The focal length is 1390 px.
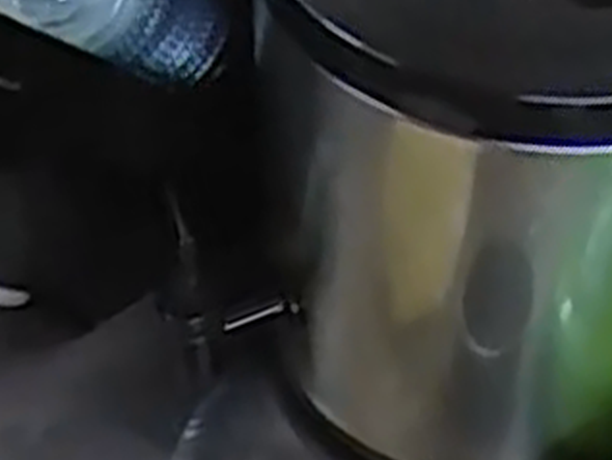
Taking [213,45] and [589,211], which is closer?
[589,211]

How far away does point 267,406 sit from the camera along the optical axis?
0.701m

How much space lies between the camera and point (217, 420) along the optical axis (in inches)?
28.13

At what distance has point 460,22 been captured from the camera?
0.468 metres

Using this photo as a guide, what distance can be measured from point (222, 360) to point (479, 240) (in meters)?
0.155

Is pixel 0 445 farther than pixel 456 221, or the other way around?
pixel 0 445

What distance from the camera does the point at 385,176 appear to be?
0.591 metres

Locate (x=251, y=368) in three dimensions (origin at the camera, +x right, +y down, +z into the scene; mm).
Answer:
(-27, 68, 692)

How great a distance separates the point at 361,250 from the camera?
0.625 metres

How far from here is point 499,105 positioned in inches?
18.27

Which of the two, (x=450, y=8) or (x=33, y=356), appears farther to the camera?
(x=33, y=356)

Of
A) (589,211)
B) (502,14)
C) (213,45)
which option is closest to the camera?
(502,14)

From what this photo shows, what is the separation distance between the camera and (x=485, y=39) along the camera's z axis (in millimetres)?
459

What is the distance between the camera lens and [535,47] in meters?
0.456

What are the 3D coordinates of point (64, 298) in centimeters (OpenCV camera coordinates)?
(-12.7, 3.6, 73.3)

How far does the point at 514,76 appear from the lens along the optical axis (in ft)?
1.508

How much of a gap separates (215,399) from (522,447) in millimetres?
165

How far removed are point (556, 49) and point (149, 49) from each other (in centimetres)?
22.3

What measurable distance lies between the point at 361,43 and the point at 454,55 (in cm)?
4.8

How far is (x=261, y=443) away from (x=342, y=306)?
0.343ft

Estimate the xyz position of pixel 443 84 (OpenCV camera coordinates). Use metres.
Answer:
(0.046, -0.049, 0.470)

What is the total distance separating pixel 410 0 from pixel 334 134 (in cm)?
10.4

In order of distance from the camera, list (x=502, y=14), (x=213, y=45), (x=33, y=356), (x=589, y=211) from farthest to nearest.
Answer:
(x=33, y=356), (x=213, y=45), (x=589, y=211), (x=502, y=14)
